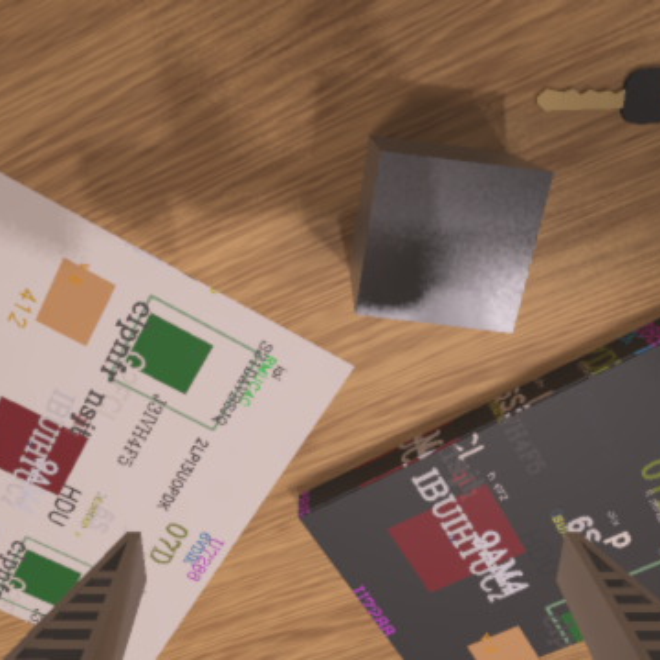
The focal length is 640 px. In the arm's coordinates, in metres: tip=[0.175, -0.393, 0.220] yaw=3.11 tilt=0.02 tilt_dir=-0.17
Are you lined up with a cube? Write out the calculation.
Cube: at (444, 233)
Spot straight below the gripper: (339, 346)
Offset right in the picture ≈ 0.029 m
Offset up in the picture ≈ 0.061 m
Picture right, in the arm's axes = (cos(yaw), sin(yaw)) = (cos(3.11), sin(3.11)) = (-1.000, 0.032)
Picture up, in the arm's axes = (-sin(yaw), cos(yaw)) = (-0.032, -1.000)
Move = offset right · picture right + offset up · picture up = 0.029 · (-1.000, 0.032) + 0.061 · (-0.032, -1.000) = (-0.031, -0.060) m
Target = tip + move = (0.175, -0.393) + (-0.031, -0.060) = (0.144, -0.453) m
Distance to move = √((-0.031)² + (-0.060)²) = 0.068 m
Lined up (within 0.02 m)? 0.068 ≥ 0.02, so no
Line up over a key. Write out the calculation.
Key: at (629, 99)
Spot straight below the gripper: (339, 346)
Offset right in the picture ≈ 0.100 m
Offset up in the picture ≈ 0.097 m
Picture right, in the arm's axes = (cos(yaw), sin(yaw)) = (cos(3.11), sin(3.11)) = (-1.000, 0.032)
Picture up, in the arm's axes = (-sin(yaw), cos(yaw)) = (-0.032, -1.000)
Move = offset right · picture right + offset up · picture up = 0.100 · (-1.000, 0.032) + 0.097 · (-0.032, -1.000) = (-0.103, -0.094) m
Target = tip + move = (0.175, -0.393) + (-0.103, -0.094) = (0.072, -0.487) m
Distance to move = √((-0.103)² + (-0.094)²) = 0.139 m
Lined up to begin with (within 0.02 m)? 0.139 ≥ 0.02, so no
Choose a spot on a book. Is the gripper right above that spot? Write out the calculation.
Book: at (550, 464)
Spot straight below the gripper: (339, 346)
Offset right in the picture ≈ 0.089 m
Offset up in the picture ≈ -0.046 m
Picture right, in the arm's axes = (cos(yaw), sin(yaw)) = (cos(3.11), sin(3.11)) = (-1.000, 0.032)
Picture up, in the arm's axes = (-sin(yaw), cos(yaw)) = (-0.032, -1.000)
Move = offset right · picture right + offset up · picture up = 0.089 · (-1.000, 0.032) + (-0.046) · (-0.032, -1.000) = (-0.088, 0.049) m
Target = tip + move = (0.175, -0.393) + (-0.088, 0.049) = (0.087, -0.344) m
Distance to move = √((-0.088)² + 0.049²) = 0.101 m
Lined up (within 0.02 m)? 0.101 ≥ 0.02, so no
